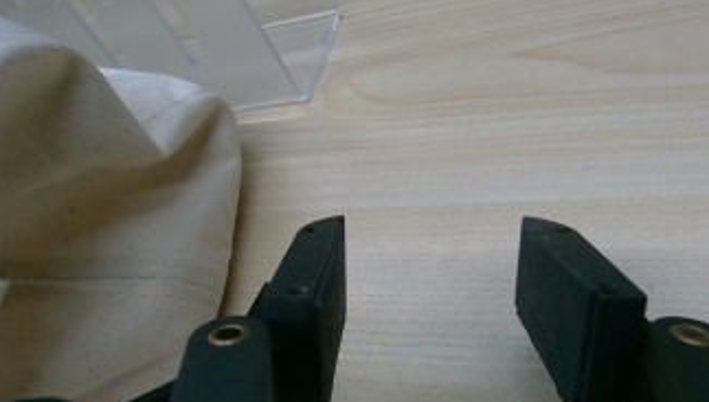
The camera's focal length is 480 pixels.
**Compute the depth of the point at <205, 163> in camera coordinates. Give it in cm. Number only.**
16.9

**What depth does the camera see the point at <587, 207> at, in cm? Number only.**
13.2

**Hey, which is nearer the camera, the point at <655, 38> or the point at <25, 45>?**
point at <25, 45>

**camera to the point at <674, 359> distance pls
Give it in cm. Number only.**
5.7

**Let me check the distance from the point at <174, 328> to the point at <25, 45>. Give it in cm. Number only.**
7.5

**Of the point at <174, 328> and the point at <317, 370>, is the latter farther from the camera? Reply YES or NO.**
NO.

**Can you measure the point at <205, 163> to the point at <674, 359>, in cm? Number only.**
14.8

